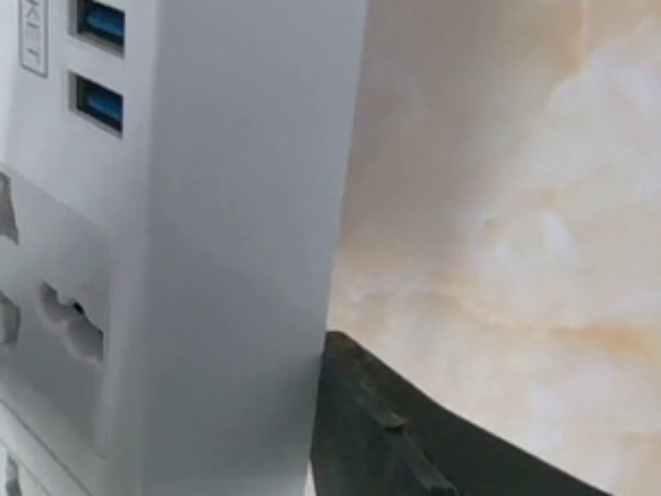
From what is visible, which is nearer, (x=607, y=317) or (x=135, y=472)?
(x=135, y=472)

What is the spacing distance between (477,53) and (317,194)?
5.7cm

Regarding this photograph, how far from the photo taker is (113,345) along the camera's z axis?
11.3 centimetres

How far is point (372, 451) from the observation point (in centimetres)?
10.6

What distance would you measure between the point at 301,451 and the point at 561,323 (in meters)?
0.07

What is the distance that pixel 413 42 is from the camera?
0.16 metres

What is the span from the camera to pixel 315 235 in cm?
11.6

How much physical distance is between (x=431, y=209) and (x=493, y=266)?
16 millimetres

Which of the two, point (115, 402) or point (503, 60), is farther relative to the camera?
point (503, 60)

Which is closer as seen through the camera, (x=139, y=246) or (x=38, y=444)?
(x=139, y=246)

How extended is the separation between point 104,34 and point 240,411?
1.97 inches

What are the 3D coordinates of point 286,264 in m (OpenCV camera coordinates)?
(-0.006, 0.002, 0.115)

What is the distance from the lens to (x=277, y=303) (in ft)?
0.38

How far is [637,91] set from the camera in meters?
0.16

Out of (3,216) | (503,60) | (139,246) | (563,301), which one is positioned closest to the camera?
(139,246)

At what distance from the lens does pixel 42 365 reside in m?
0.13

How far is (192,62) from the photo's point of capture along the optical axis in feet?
0.32

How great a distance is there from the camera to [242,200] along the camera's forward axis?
10.8cm

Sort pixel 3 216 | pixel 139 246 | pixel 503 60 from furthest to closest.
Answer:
pixel 503 60 > pixel 3 216 > pixel 139 246

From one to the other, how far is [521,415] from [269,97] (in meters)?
0.11

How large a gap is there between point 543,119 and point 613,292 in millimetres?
36

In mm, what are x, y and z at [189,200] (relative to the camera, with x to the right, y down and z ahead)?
(-16, -5, 104)

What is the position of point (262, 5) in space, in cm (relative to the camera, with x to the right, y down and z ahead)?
(-0.7, -2.5, 9.9)
